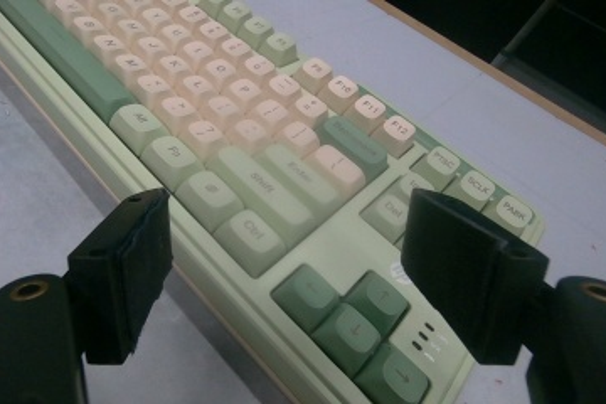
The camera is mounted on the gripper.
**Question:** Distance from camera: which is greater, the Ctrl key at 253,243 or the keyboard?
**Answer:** the keyboard

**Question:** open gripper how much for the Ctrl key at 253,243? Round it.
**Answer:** 2 centimetres

